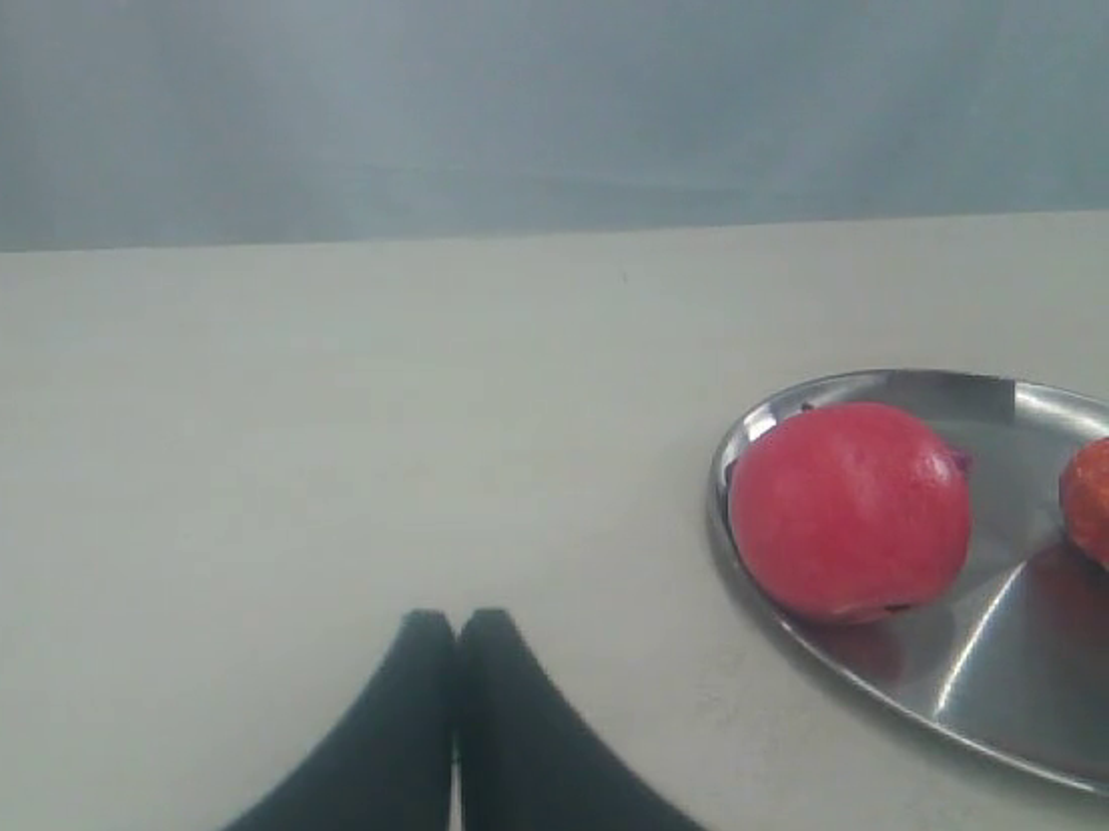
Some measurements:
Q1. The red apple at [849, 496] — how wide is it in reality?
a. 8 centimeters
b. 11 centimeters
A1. a

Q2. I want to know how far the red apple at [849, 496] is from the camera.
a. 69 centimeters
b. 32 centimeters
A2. b

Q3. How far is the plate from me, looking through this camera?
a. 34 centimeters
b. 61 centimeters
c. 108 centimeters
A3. a

